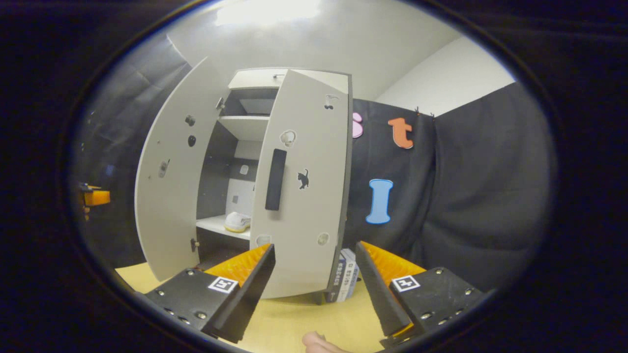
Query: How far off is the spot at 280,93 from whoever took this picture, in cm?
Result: 37.2 cm, roughly.
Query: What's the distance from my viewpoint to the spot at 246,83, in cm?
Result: Depth: 50.1 cm.
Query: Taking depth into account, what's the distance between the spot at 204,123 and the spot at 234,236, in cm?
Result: About 43.4 cm.
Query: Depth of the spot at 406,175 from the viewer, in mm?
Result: 883 mm from the camera.
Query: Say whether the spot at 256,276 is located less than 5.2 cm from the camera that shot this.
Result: nope
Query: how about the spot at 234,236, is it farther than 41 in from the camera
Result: nope
